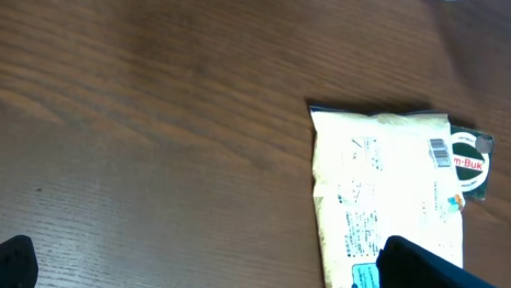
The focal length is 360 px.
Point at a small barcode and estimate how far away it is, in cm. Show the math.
Pixel: (439, 148)
Edges: (436, 139), (443, 166)
Apparent size = sqrt((443 - 436)**2 + (166 - 139)**2) = 28 px
Physical size ~ 2.3 cm
Distance from the camera = focal length * physical size / apparent size = 360 * 2.3 / 28 = 29.6 cm
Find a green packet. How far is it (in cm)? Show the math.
Pixel: (473, 143)
Edges: (472, 130), (472, 199)
Apparent size = 199 - 130 = 69 px
Physical size ~ 6.6 cm
Distance from the camera = focal length * physical size / apparent size = 360 * 6.6 / 69 = 34.4 cm
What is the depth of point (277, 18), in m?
0.320
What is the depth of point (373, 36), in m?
0.340
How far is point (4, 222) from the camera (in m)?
0.274
